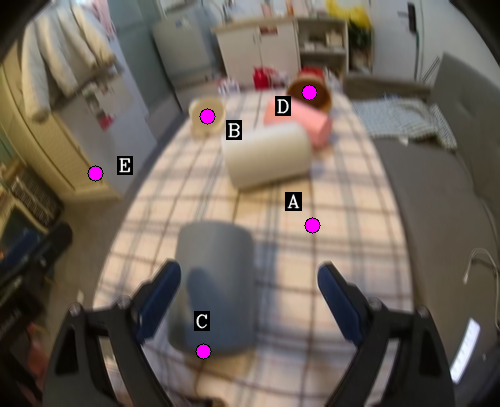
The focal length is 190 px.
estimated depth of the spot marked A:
20.5 cm.
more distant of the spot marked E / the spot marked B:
The spot marked E.
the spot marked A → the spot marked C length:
16.4 cm.
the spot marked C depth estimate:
9.8 cm.
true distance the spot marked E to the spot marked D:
145.2 cm.
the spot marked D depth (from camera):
32.4 cm.
